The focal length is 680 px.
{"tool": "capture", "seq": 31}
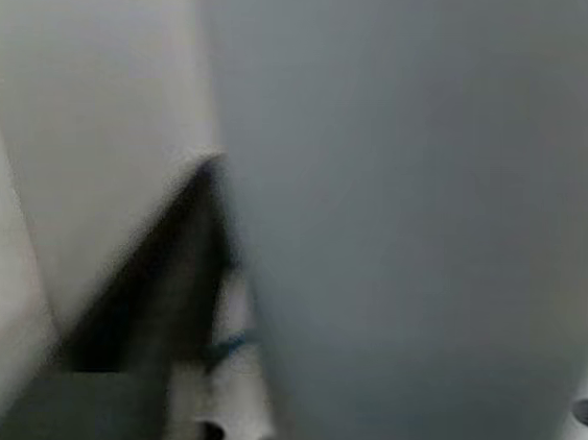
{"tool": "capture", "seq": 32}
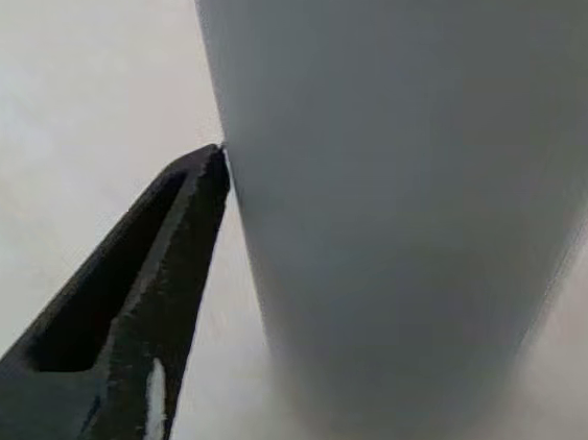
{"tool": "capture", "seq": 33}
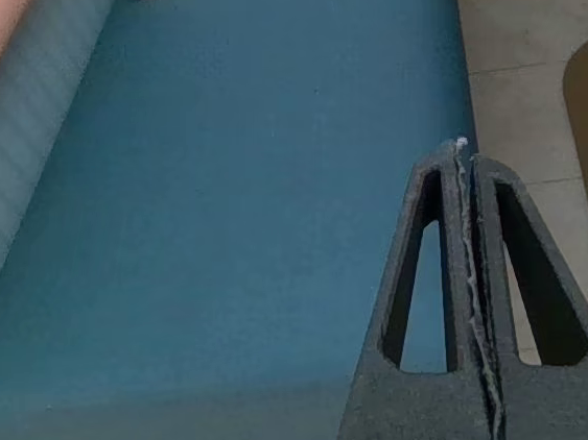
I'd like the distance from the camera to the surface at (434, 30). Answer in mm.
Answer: 808
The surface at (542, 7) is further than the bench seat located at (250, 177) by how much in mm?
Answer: 715
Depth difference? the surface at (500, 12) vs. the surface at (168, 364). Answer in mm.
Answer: 857
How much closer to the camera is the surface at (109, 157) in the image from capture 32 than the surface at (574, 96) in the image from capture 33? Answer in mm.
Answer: 1010
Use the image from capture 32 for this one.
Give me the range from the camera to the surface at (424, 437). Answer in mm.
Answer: 153
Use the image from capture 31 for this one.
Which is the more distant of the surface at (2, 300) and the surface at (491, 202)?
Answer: surface at (2, 300)
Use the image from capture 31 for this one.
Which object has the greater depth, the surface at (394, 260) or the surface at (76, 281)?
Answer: surface at (76, 281)
